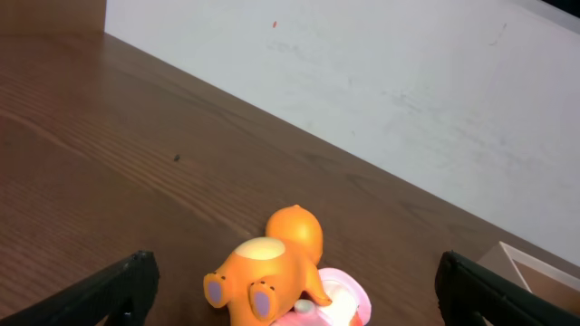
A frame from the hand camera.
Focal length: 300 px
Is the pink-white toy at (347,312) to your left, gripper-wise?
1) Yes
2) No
2
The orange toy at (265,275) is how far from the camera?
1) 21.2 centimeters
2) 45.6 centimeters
1
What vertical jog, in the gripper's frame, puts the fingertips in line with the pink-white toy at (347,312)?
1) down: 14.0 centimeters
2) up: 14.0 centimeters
1
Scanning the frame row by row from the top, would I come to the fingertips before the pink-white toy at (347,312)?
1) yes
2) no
1
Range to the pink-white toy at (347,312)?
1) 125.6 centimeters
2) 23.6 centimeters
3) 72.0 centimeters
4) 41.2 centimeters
2
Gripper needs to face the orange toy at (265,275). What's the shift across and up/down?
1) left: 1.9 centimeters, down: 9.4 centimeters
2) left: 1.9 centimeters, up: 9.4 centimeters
1
